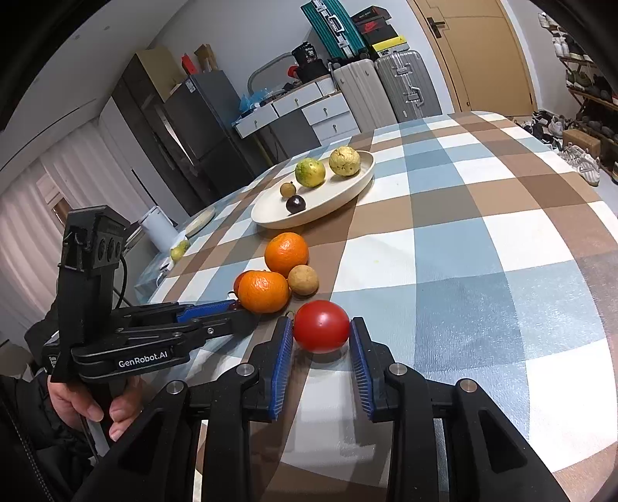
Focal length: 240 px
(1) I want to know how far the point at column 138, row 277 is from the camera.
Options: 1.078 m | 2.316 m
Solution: 1.078 m
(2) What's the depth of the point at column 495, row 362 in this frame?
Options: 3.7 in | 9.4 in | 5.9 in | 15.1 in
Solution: 3.7 in
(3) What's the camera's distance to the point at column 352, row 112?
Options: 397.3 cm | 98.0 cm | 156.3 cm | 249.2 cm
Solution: 156.3 cm
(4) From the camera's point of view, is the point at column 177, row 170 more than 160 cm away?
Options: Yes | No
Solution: Yes
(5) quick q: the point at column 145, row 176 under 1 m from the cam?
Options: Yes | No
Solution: No
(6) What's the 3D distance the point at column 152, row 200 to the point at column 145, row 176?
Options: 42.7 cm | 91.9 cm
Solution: 42.7 cm
